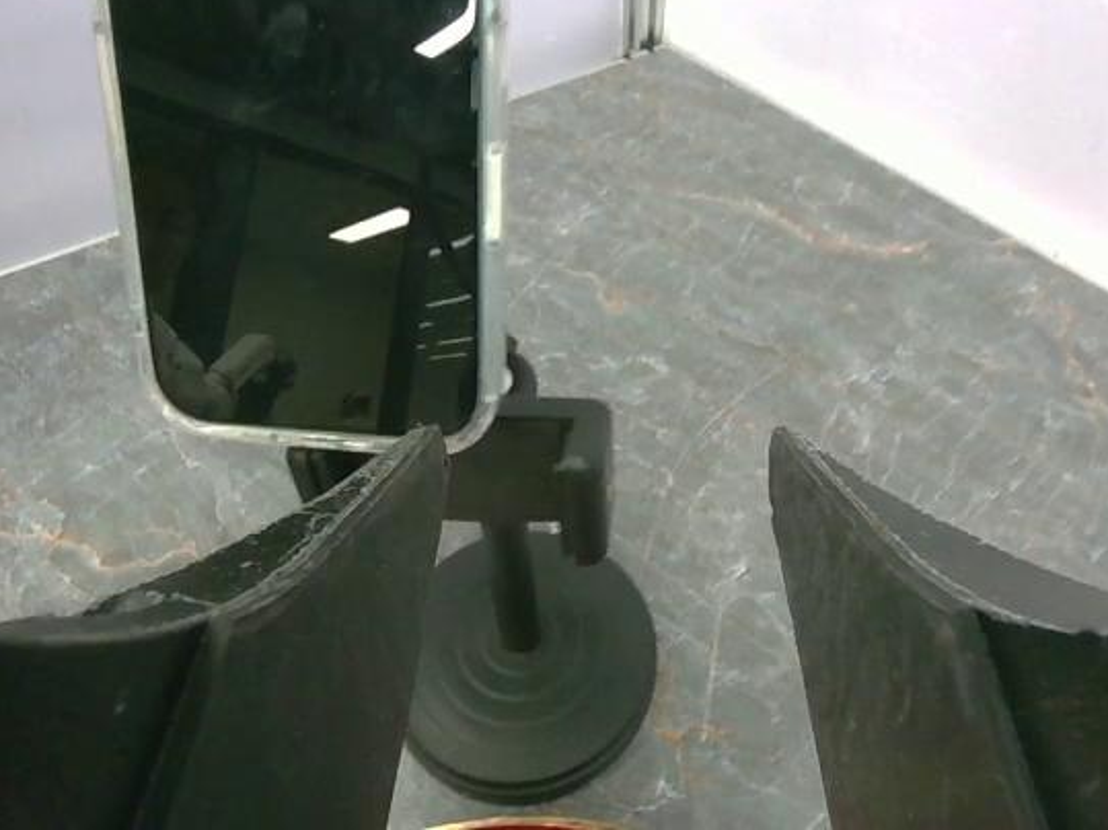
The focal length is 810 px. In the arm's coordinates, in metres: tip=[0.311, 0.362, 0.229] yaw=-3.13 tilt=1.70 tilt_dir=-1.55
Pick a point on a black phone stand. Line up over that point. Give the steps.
Black phone stand: at (533, 687)
Going straight down, the gripper lands at: (593, 827)
Error right in the picture ≈ -0.024 m
Error up in the picture ≈ 0.044 m
Picture right, in the arm's axes = (cos(yaw), sin(yaw)) = (cos(-3.13), sin(-3.13)) = (-1.000, -0.012)
Picture up, in the arm's axes = (-sin(yaw), cos(yaw)) = (0.012, -1.000)
Move = error right * picture right + error up * picture up = -0.024 * (-1.000, -0.012) + 0.044 * (0.012, -1.000) = (0.025, -0.044) m
New position = tip + move = (0.311, 0.362) + (0.025, -0.044) = (0.336, 0.318) m
Distance to move = sqrt(0.025^2 + (-0.044)^2) = 0.051 m
Lined up to begin with (within 0.02 m)? 0.051 >= 0.02, so no
